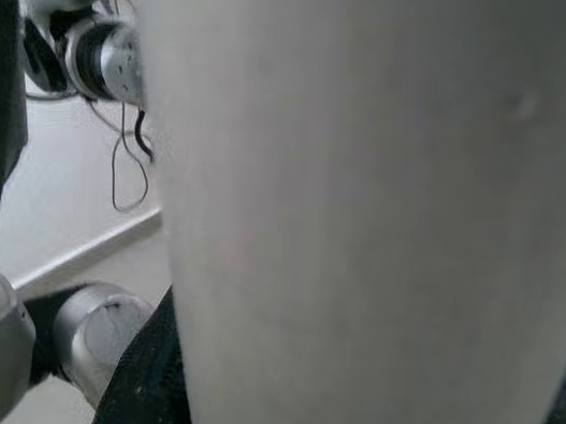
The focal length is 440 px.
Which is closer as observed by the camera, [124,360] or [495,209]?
[495,209]

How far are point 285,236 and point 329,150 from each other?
11 mm

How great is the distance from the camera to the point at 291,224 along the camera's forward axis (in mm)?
50

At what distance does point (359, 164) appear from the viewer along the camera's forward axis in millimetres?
46

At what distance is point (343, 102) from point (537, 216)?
25 mm

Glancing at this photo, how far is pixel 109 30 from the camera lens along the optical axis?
32.4 centimetres

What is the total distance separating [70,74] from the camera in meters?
0.349

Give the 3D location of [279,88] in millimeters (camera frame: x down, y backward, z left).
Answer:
(-13, -45, 0)

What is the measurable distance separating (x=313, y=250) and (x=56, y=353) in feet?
1.062

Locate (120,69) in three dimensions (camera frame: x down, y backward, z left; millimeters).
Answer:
(-105, -318, 120)

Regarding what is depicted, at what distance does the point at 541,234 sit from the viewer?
0.049 meters

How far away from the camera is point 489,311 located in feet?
0.170

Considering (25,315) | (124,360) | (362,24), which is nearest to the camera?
(362,24)

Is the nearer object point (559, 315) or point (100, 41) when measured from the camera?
point (559, 315)

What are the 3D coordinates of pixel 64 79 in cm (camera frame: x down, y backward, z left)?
(-11.1, -36.2, 18.3)

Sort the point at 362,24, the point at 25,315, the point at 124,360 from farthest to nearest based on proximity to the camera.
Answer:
the point at 25,315 > the point at 124,360 > the point at 362,24

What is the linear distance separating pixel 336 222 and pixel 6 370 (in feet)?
0.961

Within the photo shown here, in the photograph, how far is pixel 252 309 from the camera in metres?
0.055

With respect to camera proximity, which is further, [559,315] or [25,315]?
[25,315]

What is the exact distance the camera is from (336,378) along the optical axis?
0.056 metres

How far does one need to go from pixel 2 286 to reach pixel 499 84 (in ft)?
1.000

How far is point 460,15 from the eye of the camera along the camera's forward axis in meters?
0.041
